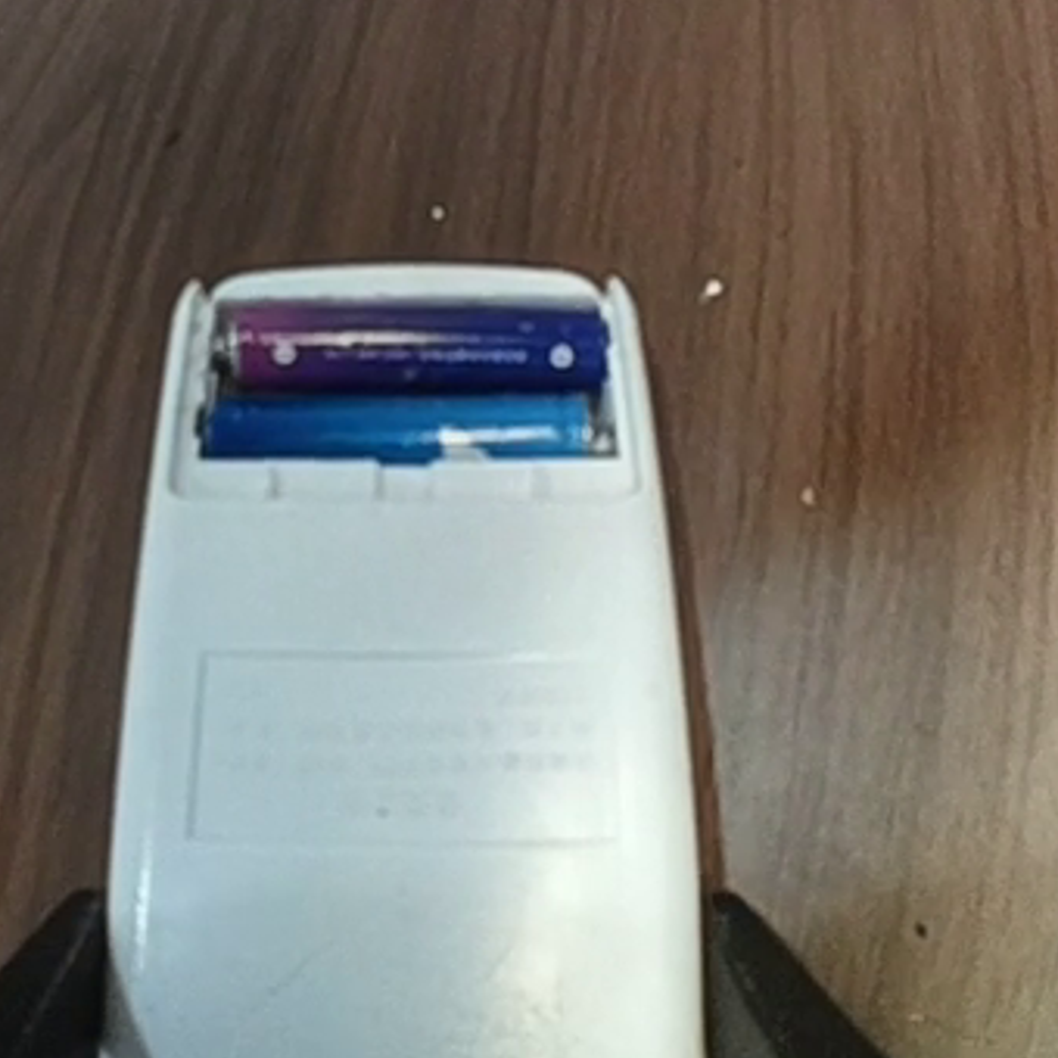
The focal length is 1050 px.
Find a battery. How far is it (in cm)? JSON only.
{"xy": [278, 346], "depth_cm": 11.1}
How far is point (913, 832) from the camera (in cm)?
9.3
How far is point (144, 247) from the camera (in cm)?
17.0
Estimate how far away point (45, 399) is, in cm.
16.3
